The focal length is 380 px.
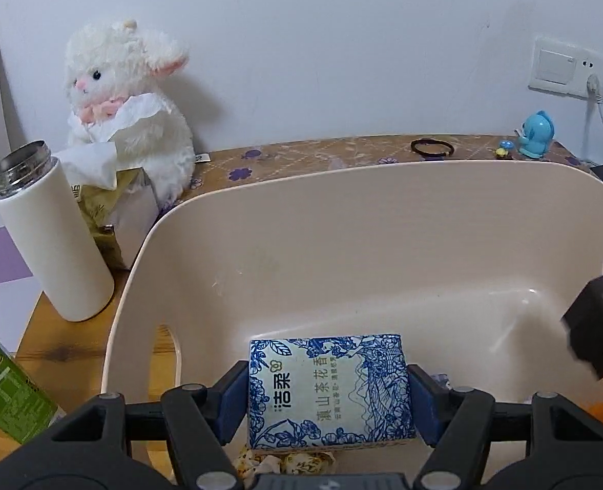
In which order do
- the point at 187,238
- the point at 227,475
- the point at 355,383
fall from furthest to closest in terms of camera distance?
the point at 187,238
the point at 355,383
the point at 227,475

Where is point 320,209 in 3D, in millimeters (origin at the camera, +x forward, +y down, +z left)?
(229, -21, -12)

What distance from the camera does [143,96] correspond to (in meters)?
0.377

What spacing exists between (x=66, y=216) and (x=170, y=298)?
141 mm

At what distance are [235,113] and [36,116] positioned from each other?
0.315 meters

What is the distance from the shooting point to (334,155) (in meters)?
0.493

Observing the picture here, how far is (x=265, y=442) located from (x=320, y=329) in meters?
0.155

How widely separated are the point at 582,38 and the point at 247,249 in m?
0.628

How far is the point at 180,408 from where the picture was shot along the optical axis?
0.088 m

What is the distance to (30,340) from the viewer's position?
28.8cm

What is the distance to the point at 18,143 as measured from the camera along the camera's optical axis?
1.536ft

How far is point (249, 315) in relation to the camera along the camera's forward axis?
0.267 m

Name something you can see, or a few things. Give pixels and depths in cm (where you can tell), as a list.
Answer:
- white thermos (53, 237): 25.2 cm
- white plush lamb (124, 109): 36.1 cm
- hair tie (432, 148)
- beige plastic basin (380, 232): 24.5 cm
- blue-and-white tissue pack (332, 396): 13.1 cm
- blue figurine (537, 134): 45.9 cm

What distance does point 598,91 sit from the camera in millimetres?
463

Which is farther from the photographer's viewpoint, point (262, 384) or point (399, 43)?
point (399, 43)

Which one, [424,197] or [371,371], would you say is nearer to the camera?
[371,371]

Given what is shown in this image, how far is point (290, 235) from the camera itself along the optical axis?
0.775 ft

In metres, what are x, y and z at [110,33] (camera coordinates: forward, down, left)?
(0.334, -0.234, 0.211)
